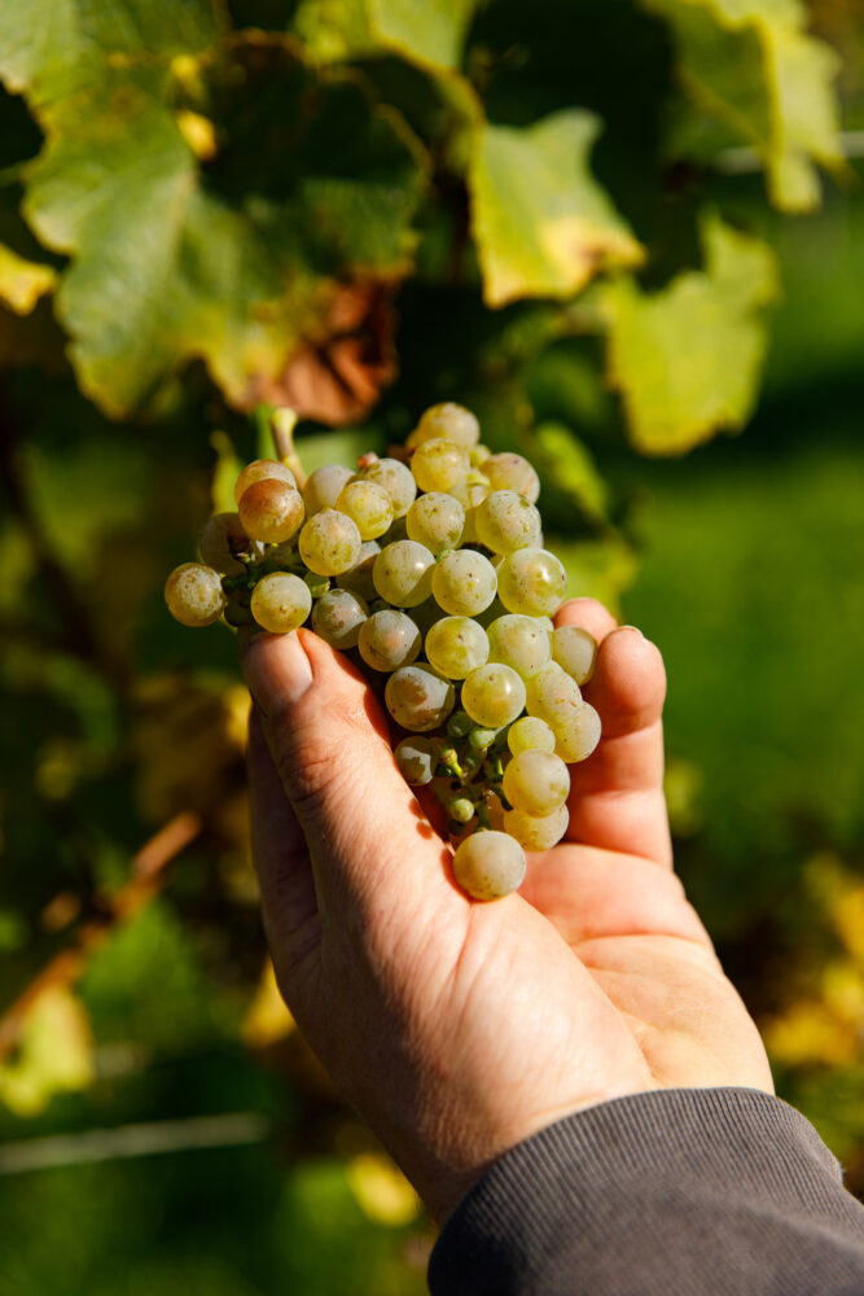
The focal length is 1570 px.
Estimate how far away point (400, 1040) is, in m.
0.331
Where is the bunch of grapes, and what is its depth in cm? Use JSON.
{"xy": [425, 621], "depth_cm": 34.5}
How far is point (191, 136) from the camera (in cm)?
38.9
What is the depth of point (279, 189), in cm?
39.2
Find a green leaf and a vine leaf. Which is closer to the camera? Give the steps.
Green leaf: at (216, 220), depth: about 39.3 cm
Vine leaf: at (691, 344), depth: about 46.2 cm
Comparison: 39.3 < 46.2
Closer: green leaf
